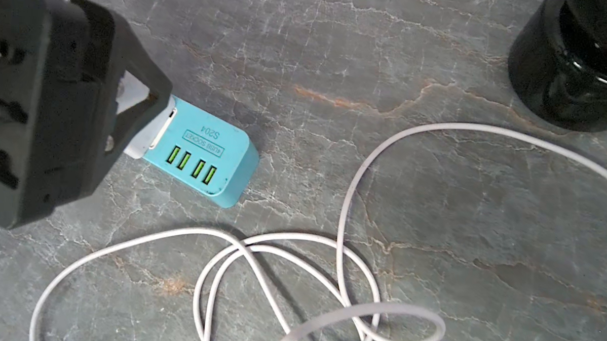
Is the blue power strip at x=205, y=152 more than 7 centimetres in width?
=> nope
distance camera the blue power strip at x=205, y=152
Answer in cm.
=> 23 centimetres
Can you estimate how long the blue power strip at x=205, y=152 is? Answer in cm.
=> 7 centimetres
